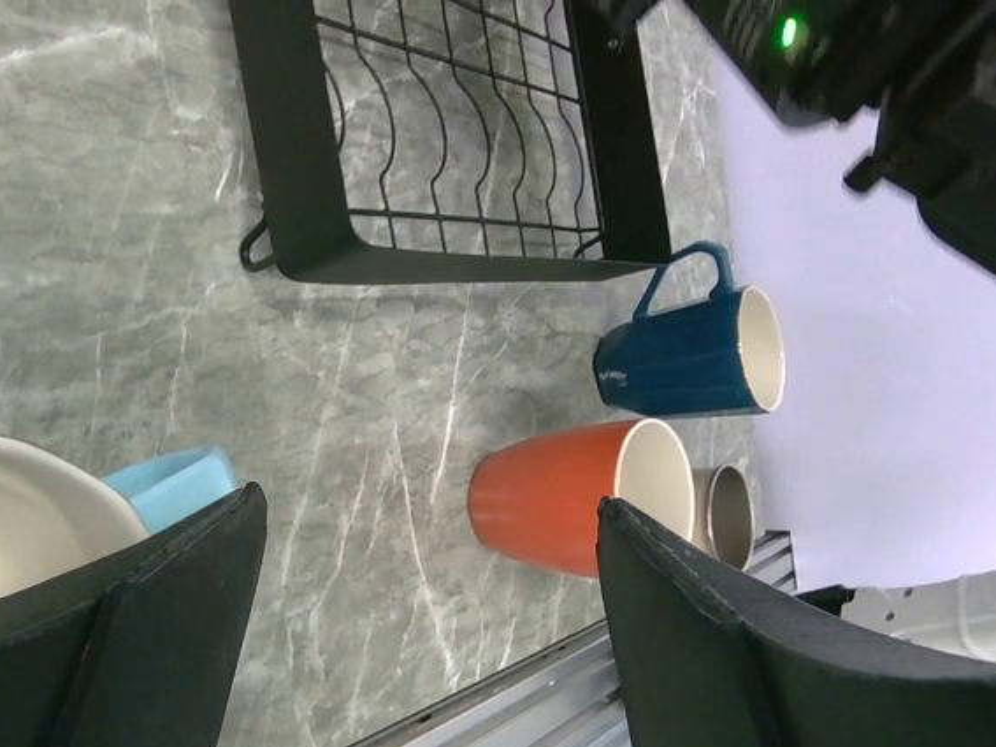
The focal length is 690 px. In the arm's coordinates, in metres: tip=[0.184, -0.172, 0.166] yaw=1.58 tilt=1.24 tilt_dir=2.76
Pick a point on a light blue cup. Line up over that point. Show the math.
Light blue cup: pixel (169, 485)
Where the gripper would land: (123, 522)
Gap right in the picture ≈ -0.031 m (measured in the arm's xy plane; from this camera angle, the point appears right of the landing spot)
Gap up in the picture ≈ 0.005 m
Picture right, in the arm's axes = (cos(yaw), sin(yaw)) = (cos(1.58), sin(1.58)) = (-0.009, 1.000)
Picture up, in the arm's axes = (-sin(yaw), cos(yaw)) = (-1.000, -0.009)
Move = gap right · picture right + gap up · picture up = -0.031 · (-0.009, 1.000) + 0.005 · (-1.000, -0.009) = (-0.005, -0.031) m
Target = tip + move = (0.184, -0.172) + (-0.005, -0.031) = (0.179, -0.203) m
Distance to move = √((-0.005)² + (-0.031)²) = 0.031 m
Already lined up (within 0.02 m)? 0.031 ≥ 0.02, so no
